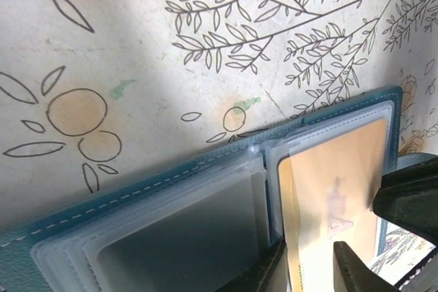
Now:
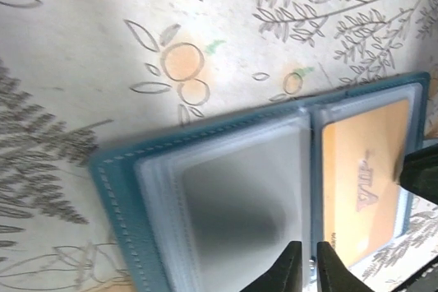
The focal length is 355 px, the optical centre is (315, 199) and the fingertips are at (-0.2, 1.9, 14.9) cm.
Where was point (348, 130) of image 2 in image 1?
[311, 161]
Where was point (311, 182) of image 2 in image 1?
[269, 223]
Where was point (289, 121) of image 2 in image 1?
[238, 167]
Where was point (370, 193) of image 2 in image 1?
[343, 220]
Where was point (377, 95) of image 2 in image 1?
[344, 120]
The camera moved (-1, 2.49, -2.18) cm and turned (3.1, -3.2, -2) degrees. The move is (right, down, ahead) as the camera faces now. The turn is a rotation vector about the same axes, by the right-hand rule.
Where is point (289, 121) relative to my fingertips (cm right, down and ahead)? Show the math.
Match in image 1: (238, 167)
Lens distortion: small
Corrected for the turn = (238, 167) rotated by (-3.1, 3.2, 2) degrees = (260, 184)
Shift in y = 184 - 121 = 63 px
Pixels from centre = 184 - 199 = -15 px
Depth = (focal length * move down - pixels from centre * move ahead) / shift = (355 * 2.49 - (-15) * (-2.18)) / 63 = (883.95 - 32.7) / 63 = 851.25 / 63 = 13.5 cm
Right of the camera = (x - centre x) * depth / focal length = (289 - 315) * 13.5 / 355 = -1.0 cm
Down from the camera = (y - centre y) * depth / focal length = (121 - 199) * 13.5 / 355 = -3.0 cm
Offset = (right, down, depth) - fingertips = (-1.0, -3.0, 13.5) - (-0.2, 1.9, 14.9) = (-0.8, -4.9, -1.4) cm
Is that point where the fingertips would close? no
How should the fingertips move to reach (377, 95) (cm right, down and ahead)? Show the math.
Match in image 1: (344, 120)
Lens distortion: small
Corrected for the turn = (344, 120) rotated by (-3.1, 3.2, 2) degrees = (366, 141)
Shift in y = 141 - 95 = 46 px
Pixels from centre = 141 - 199 = -58 px
Depth = (focal length * move down - pixels from centre * move ahead) / shift = (355 * 2.49 - (-58) * (-2.18)) / 46 = (883.95 - 126.44) / 46 = 757.51 / 46 = 16.5 cm
Right of the camera = (x - centre x) * depth / focal length = (377 - 315) * 16.5 / 355 = 2.9 cm
Down from the camera = (y - centre y) * depth / focal length = (95 - 199) * 16.5 / 355 = -4.8 cm
Offset = (right, down, depth) - fingertips = (2.9, -4.8, 16.5) - (-0.2, 1.9, 14.9) = (3.1, -6.7, 1.6) cm
Is that point where the fingertips would close? no
